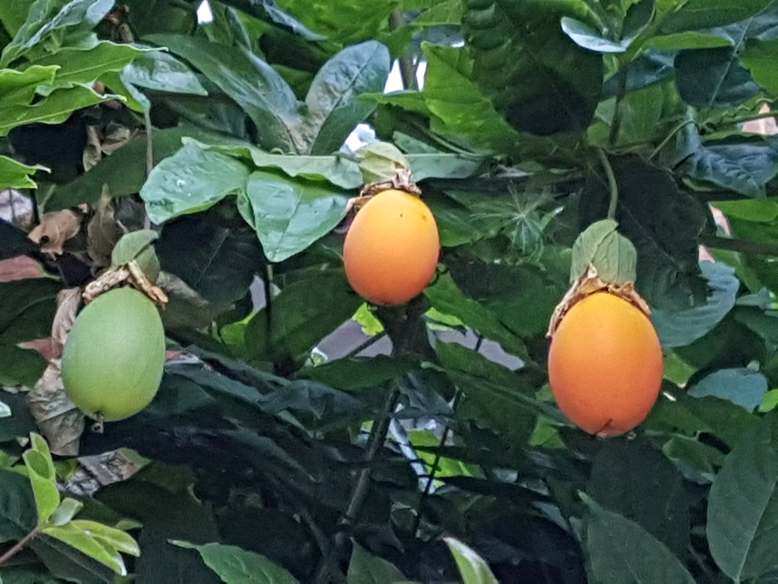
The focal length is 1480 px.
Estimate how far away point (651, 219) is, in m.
0.676
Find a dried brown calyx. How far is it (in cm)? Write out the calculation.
Position in the image: (590, 289)
Opposite edges: (554, 308), (634, 287)
Span in pixels = √((634 − 554)² + (308 − 287)²) = 83 px
Real span ≈ 3.5 cm
Depth = focal length × real span / span in pixels = 1480 × 3.5 / 83 = 62.4 cm
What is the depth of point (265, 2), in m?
0.785
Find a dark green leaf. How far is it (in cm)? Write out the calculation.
Position in the image: (246, 88)
Opposite edges: (152, 35), (306, 148)
Span in pixels = √((306 − 152)² + (148 − 35)²) = 191 px
Real span ≈ 9.7 cm
Depth = focal length × real span / span in pixels = 1480 × 9.7 / 191 = 75.2 cm
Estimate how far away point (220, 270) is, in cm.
77.3
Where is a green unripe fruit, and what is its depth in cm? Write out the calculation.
Position in the image: (114, 355)
Opposite edges: (98, 419), (131, 288)
Span in pixels = √((131 − 98)² + (419 − 288)²) = 135 px
Real span ≈ 5.8 cm
Depth = focal length × real span / span in pixels = 1480 × 5.8 / 135 = 63.6 cm
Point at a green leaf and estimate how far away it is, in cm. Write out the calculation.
Position in the image: (125, 167)
Opposite edges: (46, 207), (209, 132)
Span in pixels = √((209 − 46)² + (207 − 132)²) = 179 px
Real span ≈ 8.9 cm
Depth = focal length × real span / span in pixels = 1480 × 8.9 / 179 = 73.6 cm
